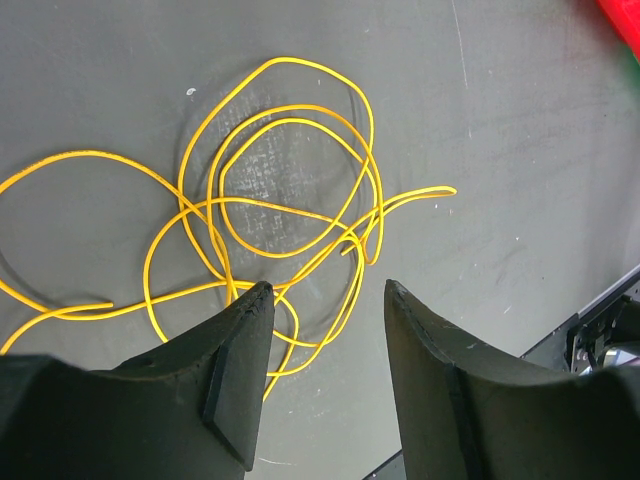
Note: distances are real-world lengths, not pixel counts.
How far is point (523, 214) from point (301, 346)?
0.724 ft

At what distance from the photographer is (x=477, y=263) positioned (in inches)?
12.02

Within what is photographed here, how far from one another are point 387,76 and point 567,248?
0.285 metres

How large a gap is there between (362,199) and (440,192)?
6.7 cm

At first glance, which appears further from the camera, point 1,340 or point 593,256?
point 593,256

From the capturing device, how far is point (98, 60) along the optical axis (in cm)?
14.1

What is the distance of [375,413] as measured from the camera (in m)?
0.282

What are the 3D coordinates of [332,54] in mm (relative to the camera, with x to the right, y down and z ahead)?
(4, -92, 192)

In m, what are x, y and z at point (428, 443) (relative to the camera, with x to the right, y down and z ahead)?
(0.022, 0.042, 0.081)

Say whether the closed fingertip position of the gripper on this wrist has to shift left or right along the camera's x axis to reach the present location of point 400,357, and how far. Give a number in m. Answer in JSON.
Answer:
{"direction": "right", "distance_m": 0.020}

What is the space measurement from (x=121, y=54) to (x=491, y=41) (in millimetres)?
222

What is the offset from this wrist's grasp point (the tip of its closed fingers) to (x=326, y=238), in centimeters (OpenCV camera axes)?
(0.0, -2.0, 6.8)

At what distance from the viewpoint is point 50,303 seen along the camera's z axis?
0.152m

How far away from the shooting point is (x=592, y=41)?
0.318 meters

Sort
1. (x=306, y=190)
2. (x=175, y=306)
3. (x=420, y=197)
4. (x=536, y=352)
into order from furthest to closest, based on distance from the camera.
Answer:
1. (x=536, y=352)
2. (x=420, y=197)
3. (x=306, y=190)
4. (x=175, y=306)

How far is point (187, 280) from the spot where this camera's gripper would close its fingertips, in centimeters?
7.2

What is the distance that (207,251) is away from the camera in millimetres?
182

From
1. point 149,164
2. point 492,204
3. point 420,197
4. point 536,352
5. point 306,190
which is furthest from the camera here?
point 536,352

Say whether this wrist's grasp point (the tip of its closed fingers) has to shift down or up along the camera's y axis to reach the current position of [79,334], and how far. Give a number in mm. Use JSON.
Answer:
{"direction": "down", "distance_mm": 20}

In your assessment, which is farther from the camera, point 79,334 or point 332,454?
point 332,454

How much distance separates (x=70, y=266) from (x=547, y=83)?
0.335m

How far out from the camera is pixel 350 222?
224 mm

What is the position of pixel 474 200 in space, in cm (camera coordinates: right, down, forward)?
(10.9, -2.9, 28.3)

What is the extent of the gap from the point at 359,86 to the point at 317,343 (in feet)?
0.476

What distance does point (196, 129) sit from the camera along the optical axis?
166 millimetres

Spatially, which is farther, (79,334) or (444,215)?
(444,215)

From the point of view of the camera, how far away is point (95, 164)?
0.149 meters
